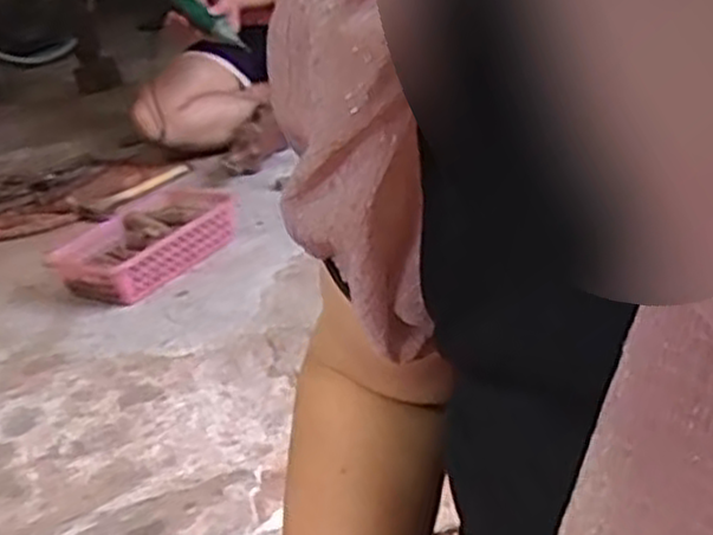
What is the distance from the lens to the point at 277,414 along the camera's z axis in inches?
43.38

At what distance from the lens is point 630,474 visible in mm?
162

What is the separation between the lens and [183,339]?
1325 mm

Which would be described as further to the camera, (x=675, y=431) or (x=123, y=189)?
(x=123, y=189)

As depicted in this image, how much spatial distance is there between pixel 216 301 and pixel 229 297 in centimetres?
2.2

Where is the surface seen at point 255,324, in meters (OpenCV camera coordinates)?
(-0.156, 0.089, 1.333)

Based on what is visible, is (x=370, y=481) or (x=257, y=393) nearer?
(x=370, y=481)

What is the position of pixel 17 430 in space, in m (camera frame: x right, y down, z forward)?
(-0.459, 0.220, 1.162)

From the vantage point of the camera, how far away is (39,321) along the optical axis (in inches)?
58.89

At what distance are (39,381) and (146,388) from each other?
0.20 metres

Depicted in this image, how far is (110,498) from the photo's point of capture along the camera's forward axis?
36.99 inches

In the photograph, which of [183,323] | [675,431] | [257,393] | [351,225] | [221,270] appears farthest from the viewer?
[221,270]

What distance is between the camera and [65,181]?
7.197 ft

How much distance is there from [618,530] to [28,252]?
1.83m

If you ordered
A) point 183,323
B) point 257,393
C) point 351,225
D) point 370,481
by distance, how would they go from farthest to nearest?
point 183,323 → point 257,393 → point 370,481 → point 351,225

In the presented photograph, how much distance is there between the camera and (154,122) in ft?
7.05

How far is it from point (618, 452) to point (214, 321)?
122.9 cm

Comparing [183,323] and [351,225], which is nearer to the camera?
[351,225]

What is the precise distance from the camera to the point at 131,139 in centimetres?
263.6

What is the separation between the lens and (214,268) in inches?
61.09

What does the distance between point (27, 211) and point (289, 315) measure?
0.99m

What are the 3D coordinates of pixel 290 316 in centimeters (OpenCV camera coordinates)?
(-10.2, 7.6, 132.7)

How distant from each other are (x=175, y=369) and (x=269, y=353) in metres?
0.14
